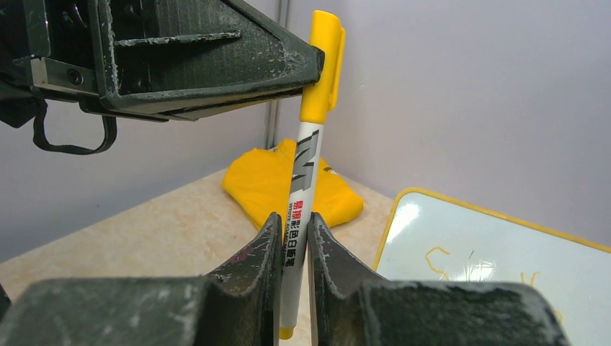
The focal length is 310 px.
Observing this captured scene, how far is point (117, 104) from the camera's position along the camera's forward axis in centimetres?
12.2

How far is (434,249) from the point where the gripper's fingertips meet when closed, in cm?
28.5

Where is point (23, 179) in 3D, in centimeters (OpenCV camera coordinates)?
(-47.6, 0.8, 51.9)

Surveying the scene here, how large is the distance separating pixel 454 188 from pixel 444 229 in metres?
0.40

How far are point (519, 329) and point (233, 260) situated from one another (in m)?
0.07

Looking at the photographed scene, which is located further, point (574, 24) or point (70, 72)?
point (574, 24)

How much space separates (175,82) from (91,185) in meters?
0.62

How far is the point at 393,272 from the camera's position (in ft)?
1.25

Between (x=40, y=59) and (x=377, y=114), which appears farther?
(x=377, y=114)

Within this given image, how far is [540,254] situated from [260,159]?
0.57 meters

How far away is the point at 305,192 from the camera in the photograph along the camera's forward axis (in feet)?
0.42

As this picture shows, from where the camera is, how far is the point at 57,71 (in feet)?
0.36

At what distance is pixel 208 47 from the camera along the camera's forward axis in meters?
0.12

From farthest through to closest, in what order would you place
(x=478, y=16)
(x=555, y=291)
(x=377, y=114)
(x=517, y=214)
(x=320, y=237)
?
(x=377, y=114) → (x=517, y=214) → (x=478, y=16) → (x=555, y=291) → (x=320, y=237)

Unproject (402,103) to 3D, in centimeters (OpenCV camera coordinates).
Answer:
(22.7, -16.8, 72.9)

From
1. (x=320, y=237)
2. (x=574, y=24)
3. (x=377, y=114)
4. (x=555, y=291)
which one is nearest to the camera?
(x=320, y=237)

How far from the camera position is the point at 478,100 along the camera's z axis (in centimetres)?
63.3

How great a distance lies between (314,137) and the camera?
12.7 centimetres

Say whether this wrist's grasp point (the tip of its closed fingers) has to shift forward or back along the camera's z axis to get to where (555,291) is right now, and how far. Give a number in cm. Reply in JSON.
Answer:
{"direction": "forward", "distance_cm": 19.3}

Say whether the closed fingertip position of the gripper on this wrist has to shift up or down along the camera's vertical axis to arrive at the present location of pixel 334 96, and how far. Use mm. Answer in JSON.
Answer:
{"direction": "up", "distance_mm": 53}

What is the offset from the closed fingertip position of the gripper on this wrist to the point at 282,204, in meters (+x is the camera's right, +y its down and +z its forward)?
(-0.045, 0.042, 0.522)

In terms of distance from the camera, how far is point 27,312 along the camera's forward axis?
0.03 metres

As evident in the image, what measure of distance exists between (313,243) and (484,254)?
13.30 inches

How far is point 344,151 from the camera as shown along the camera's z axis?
2.865ft

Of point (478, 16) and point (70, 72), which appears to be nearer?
point (70, 72)

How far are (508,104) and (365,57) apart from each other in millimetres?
322

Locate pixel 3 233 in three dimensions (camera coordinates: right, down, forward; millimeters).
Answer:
(-518, 99, 528)
